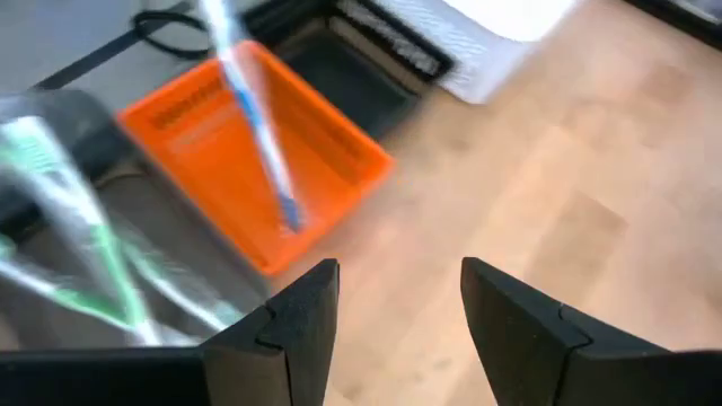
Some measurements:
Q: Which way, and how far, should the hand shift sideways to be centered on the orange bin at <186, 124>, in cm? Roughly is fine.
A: left: 15 cm
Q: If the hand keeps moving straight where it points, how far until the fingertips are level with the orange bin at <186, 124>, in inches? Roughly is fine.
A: roughly 7 in
